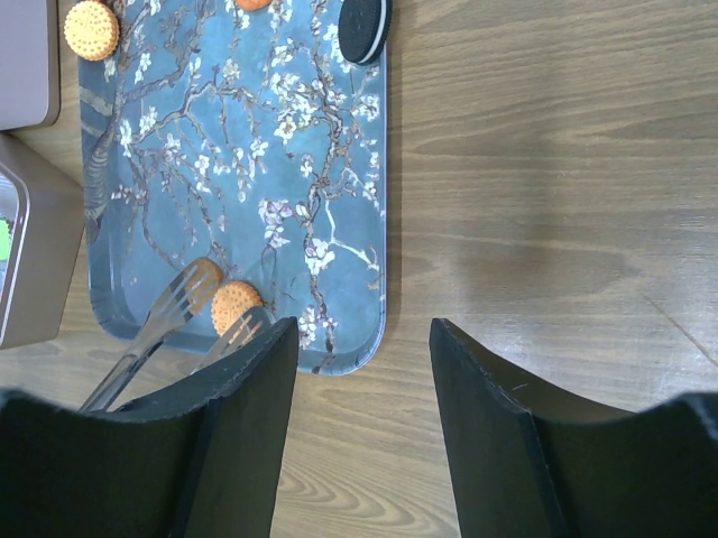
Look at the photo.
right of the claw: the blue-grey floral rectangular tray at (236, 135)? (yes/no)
No.
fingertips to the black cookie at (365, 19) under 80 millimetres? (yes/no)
No.
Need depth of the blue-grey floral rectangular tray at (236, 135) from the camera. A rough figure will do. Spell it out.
Three hundred twenty-nine millimetres.
